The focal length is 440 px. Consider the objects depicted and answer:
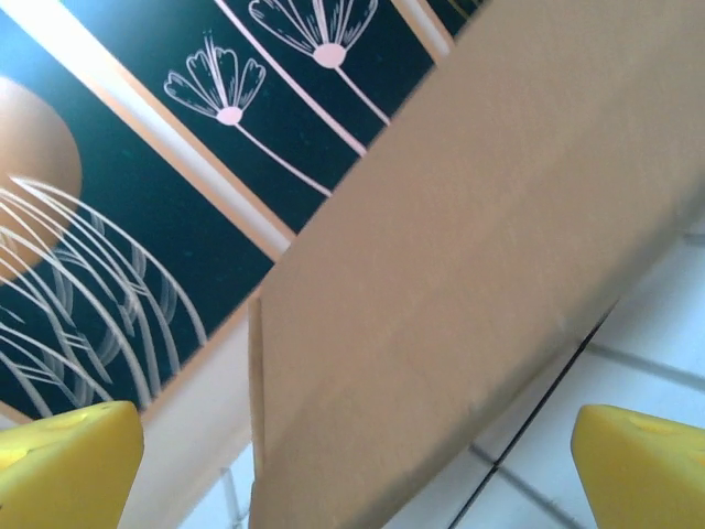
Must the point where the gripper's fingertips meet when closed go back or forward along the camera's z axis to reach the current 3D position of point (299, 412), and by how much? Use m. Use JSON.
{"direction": "forward", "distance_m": 0.072}

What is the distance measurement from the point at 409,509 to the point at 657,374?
178 mm

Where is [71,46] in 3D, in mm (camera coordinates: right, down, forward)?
(-290, -228, 448)

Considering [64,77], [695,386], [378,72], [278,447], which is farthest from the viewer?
[378,72]

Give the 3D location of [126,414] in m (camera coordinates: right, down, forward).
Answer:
(-0.046, 0.030, 0.088)

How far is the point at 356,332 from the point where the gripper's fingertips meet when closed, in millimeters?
72

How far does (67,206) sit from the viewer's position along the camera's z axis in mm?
463

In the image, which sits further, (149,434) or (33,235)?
(149,434)

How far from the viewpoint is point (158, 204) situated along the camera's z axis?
1.622 ft

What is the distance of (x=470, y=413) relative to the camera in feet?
0.362

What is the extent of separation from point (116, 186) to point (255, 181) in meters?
0.152

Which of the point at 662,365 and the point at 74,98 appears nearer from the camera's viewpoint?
the point at 662,365

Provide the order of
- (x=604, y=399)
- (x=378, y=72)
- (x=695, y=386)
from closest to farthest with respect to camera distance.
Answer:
(x=695, y=386) < (x=604, y=399) < (x=378, y=72)

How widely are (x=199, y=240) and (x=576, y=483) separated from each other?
0.438 m

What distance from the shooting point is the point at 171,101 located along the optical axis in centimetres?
48.7

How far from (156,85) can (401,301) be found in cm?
45.4

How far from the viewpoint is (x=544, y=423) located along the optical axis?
0.890 ft

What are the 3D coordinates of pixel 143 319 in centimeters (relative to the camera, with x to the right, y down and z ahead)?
(-23.9, 6.0, 50.2)

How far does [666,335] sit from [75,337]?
0.543m

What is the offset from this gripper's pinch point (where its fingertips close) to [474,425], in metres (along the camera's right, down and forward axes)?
(0.030, 0.006, 0.017)

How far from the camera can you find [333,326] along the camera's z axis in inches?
7.11

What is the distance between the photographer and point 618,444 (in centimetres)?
7.9

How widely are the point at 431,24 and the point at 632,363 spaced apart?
511 millimetres

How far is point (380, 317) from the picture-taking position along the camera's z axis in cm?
15.8

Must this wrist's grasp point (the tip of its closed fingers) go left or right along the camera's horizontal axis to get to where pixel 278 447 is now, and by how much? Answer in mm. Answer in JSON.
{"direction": "left", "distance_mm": 29}

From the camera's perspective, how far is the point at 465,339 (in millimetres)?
123
